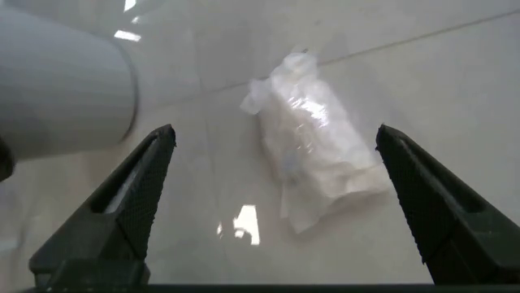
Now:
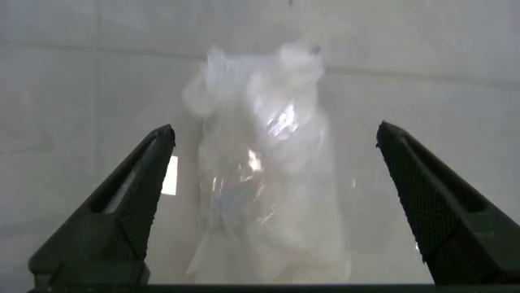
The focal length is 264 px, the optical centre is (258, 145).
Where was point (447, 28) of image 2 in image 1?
out of view
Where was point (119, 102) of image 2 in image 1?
[220, 117]
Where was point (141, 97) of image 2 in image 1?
[234, 109]
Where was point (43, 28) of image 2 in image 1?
[170, 86]
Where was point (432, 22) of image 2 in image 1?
out of view
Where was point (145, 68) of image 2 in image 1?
[233, 90]
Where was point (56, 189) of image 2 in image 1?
[188, 188]
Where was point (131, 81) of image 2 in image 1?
[226, 101]
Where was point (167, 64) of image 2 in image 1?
[246, 83]
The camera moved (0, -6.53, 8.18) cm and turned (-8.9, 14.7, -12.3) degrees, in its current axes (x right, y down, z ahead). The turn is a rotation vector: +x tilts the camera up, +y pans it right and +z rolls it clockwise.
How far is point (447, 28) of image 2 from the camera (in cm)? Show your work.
Same point in image 1: out of view, so can't triangulate
Estimated depth ≈ 15.6 cm
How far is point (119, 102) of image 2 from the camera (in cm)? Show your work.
Same point in image 1: (220, 117)
Lens distortion: small
Corrected for the turn = (220, 117) rotated by (8.9, -14.7, 12.3) degrees = (157, 55)
Disparity in y = 55 - 102 = -47 px
Pixels from centre = 55 - 145 = -90 px
Depth = (focal length · move down - pixels from centre · move ahead) / disparity = (264 · (-6.53) - (-90) · 8.18) / (-47) = (-1723.92 - (-736.2)) / (-47) = -987.72 / (-47) = 21.0 cm
